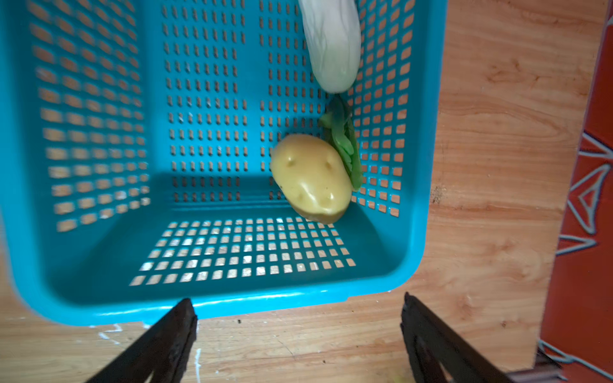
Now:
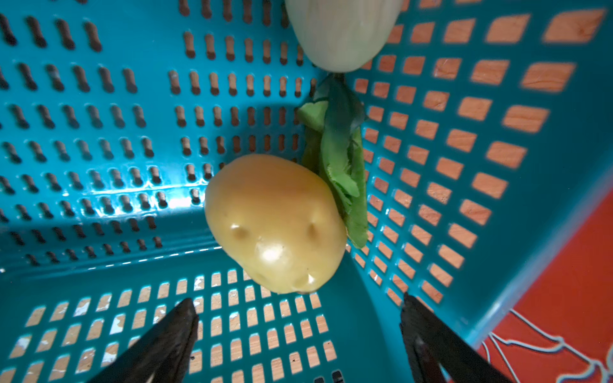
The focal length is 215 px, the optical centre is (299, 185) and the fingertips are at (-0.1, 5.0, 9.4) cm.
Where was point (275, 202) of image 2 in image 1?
[308, 147]
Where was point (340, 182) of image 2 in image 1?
[342, 144]
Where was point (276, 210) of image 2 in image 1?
[308, 151]
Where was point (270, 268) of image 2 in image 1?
[305, 187]
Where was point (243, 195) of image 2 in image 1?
[292, 145]
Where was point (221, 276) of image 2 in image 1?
[272, 219]
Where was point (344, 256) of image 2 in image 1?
[353, 206]
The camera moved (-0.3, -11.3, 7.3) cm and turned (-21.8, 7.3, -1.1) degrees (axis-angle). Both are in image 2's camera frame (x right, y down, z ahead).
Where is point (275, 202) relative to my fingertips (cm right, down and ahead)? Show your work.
In image 1: (308, 147)
Lens distortion: small
Without the rotation = (308, 147) rotated by (21.8, -7.3, 1.1) degrees = (281, 51)
Shift in y = 51 − 202 = -151 px
Pixels from centre = 51 − 185 = -134 px
Depth = (focal length × move down − pixels from centre × move ahead) ÷ shift = (215 × (-11.3) − (-134) × 7.3) ÷ (-151) = (-2429.5 − (-978.2)) ÷ (-151) = -1451.3 ÷ (-151) = 9.6 cm
Right of the camera = (x − centre x) × depth ÷ focal length = (275 − 299) × 9.6 ÷ 215 = -1.1 cm
Down from the camera = (y − centre y) × depth ÷ focal length = (202 − 185) × 9.6 ÷ 215 = 0.8 cm
Offset = (right, down, depth) − fingertips = (-1.1, 0.8, 9.6) − (-0.1, 5.0, 9.4) = (-1.0, -4.2, 0.2) cm
Between the fingers? no
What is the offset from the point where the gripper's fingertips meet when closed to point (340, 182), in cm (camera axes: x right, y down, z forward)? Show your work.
In image 1: (342, 144)
Lens distortion: small
Without the rotation = (342, 144) rotated by (21.8, -7.3, 1.1) degrees = (320, 50)
Shift in y = 50 − 182 = -132 px
Pixels from centre = 50 − 185 = -135 px
Depth = (focal length × move down − pixels from centre × move ahead) ÷ shift = (215 × (-11.3) − (-135) × 7.3) ÷ (-132) = (-2429.5 − (-985.5)) ÷ (-132) = -1444 ÷ (-132) = 10.9 cm
Right of the camera = (x − centre x) × depth ÷ focal length = (340 − 299) × 10.9 ÷ 215 = 2.1 cm
Down from the camera = (y − centre y) × depth ÷ focal length = (182 − 185) × 10.9 ÷ 215 = -0.2 cm
Offset = (right, down, depth) − fingertips = (2.1, -0.2, 10.9) − (-0.1, 5.0, 9.4) = (2.2, -5.2, 1.5) cm
Between the fingers? no
